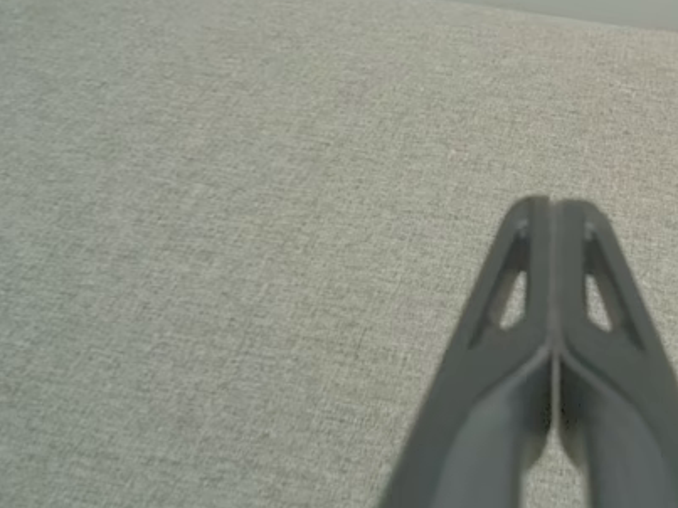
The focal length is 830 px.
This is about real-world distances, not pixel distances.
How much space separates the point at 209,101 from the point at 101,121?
0.043 m

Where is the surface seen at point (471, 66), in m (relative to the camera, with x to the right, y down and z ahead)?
(0.063, -0.090, 0.388)

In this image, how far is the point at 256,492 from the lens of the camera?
9.57 inches

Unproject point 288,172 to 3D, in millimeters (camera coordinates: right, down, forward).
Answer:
(-18, -32, 331)

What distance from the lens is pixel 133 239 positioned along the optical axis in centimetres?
31.2

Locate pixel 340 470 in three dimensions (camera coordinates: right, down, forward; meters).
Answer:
(0.002, 0.059, 0.243)

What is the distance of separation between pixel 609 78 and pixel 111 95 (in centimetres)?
22.5

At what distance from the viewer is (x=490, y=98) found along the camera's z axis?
365 mm

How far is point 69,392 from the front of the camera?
0.272 metres

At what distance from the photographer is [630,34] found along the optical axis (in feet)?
1.388

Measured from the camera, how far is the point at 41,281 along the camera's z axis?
30.3cm

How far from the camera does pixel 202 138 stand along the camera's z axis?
13.83 inches

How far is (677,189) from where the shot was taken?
0.310 meters

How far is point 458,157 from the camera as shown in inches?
13.07
